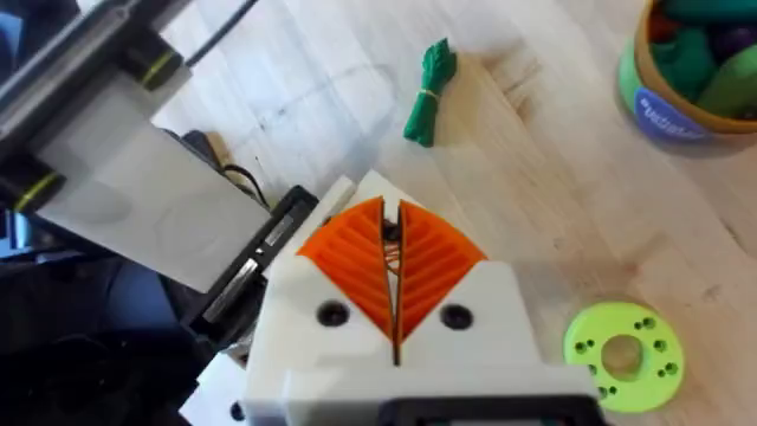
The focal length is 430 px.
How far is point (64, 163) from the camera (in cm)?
16.7
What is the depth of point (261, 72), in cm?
47.2
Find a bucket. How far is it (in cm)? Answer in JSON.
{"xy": [679, 113], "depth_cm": 30.8}
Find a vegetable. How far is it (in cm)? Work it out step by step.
Location: (428, 88)
Opposite edges: (418, 143), (445, 38)
Apparent size = sqrt((445 - 418)^2 + (143 - 38)^2) = 108 px
True size ≈ 10.3 cm
Distance from the camera = focal length * true size / apparent size = 430 * 10.3 / 108 = 41.0 cm
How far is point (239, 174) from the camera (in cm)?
46.3
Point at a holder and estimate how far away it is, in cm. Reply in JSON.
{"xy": [118, 194], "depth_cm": 18.4}
